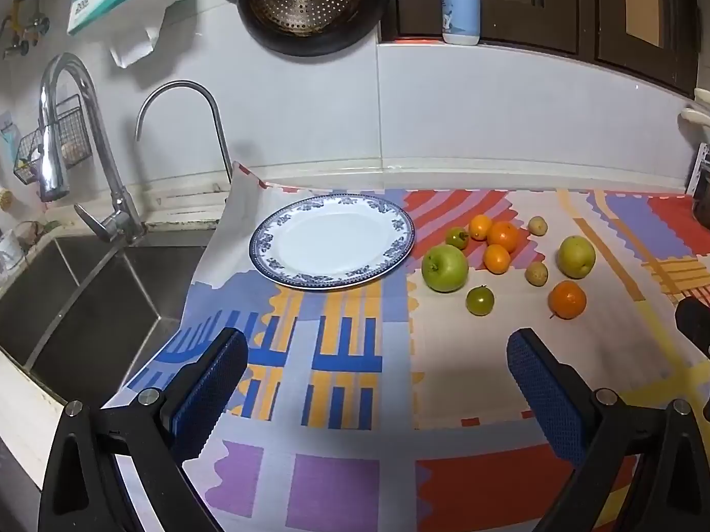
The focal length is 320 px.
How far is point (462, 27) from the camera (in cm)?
38.3
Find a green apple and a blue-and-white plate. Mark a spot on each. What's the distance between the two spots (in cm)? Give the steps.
Green apple: at (445, 268), depth ≈ 31.3 cm
Blue-and-white plate: at (334, 241), depth ≈ 42.3 cm
Difference across the image ≈ 13.0 cm
Depth difference = 42.3 - 31.3 = 11.0 cm
Distance = √(difference across the image² + depth difference²) = √(13.0² + 11.0²) = 17.0 cm
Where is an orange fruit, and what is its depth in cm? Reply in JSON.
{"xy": [566, 298], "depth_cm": 27.4}
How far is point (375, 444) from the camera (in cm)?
20.1
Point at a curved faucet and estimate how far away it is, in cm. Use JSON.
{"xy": [123, 222], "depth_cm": 45.7}
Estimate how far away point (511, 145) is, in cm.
48.2
